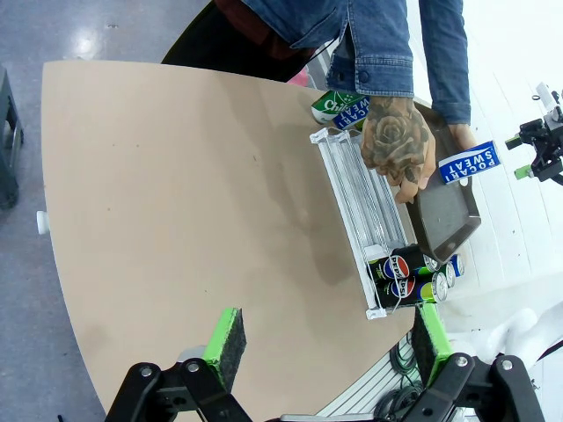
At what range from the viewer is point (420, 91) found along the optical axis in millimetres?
1296

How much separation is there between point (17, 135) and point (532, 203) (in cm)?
260.2

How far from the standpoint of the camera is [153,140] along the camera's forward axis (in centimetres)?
39.8

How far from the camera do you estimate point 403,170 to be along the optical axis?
15.84 inches

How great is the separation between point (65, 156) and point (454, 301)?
235.1cm

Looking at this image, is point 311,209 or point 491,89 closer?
point 311,209

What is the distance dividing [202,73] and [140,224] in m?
0.278

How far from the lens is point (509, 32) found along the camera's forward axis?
1.340 m

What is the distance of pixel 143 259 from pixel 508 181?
2022mm

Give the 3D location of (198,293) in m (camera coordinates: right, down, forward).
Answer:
(-0.104, 0.100, 0.385)

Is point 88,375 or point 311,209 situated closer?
point 311,209

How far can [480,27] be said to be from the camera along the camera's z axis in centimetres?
146.1

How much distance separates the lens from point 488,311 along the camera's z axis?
1784 millimetres

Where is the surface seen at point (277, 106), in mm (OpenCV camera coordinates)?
(-6, -202, 577)

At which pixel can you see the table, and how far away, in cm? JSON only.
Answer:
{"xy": [176, 193], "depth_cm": 40.3}

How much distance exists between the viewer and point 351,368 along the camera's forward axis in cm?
51.8

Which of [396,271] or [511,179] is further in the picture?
[511,179]

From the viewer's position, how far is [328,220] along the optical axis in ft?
1.905
